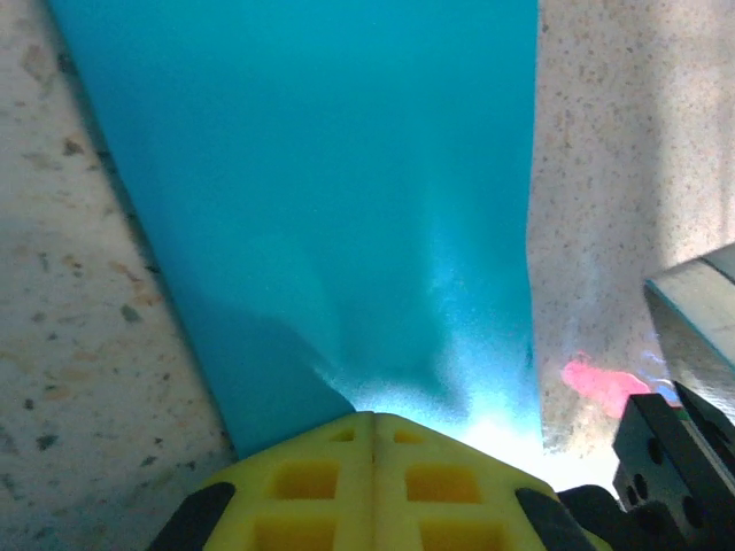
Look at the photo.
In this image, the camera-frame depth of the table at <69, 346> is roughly 0.059 meters.
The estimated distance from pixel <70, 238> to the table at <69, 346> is 0.014 meters.
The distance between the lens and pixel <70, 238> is 0.057 meters.
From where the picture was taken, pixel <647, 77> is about 0.182 meters away.
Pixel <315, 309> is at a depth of 0.085 meters.
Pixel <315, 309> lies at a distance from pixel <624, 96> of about 0.156 meters.
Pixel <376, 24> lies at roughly 0.085 meters from the camera.
